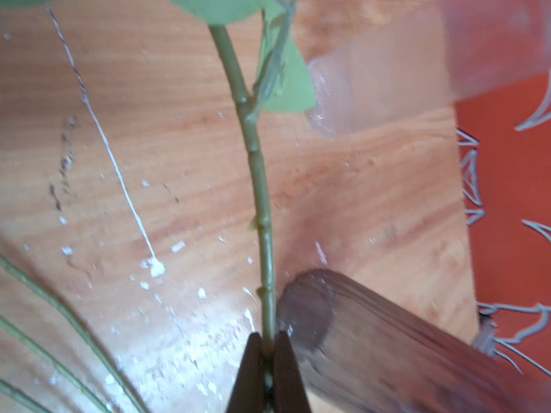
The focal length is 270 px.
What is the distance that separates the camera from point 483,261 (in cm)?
60.0

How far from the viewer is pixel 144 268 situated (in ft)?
0.659

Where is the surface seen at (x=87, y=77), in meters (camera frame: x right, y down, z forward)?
(-0.127, -0.082, 0.174)

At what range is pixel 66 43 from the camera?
166 mm

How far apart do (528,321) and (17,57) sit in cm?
83.2

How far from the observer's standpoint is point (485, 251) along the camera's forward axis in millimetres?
593

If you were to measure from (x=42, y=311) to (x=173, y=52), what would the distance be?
191 millimetres

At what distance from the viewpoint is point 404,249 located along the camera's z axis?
1.332ft

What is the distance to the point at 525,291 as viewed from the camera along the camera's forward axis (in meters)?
0.555

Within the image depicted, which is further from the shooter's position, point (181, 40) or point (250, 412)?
point (181, 40)

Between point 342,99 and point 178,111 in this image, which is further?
point 342,99

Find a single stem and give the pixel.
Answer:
(260, 193)

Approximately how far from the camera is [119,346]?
0.636ft

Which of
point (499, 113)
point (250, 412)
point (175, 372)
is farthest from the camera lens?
point (499, 113)

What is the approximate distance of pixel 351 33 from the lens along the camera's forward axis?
0.326m

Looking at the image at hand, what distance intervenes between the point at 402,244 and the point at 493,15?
0.293 m

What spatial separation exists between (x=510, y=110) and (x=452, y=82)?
429 millimetres

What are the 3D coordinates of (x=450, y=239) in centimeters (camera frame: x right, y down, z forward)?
(30.5, 5.3, 48.8)
